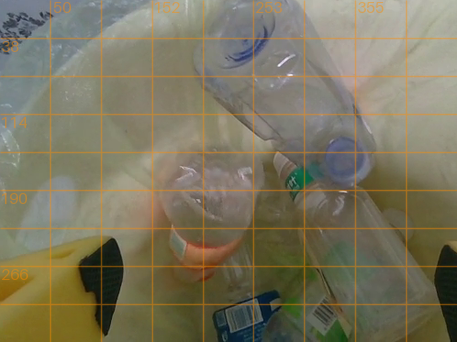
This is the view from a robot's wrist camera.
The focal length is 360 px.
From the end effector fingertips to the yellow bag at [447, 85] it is 6.2 in.
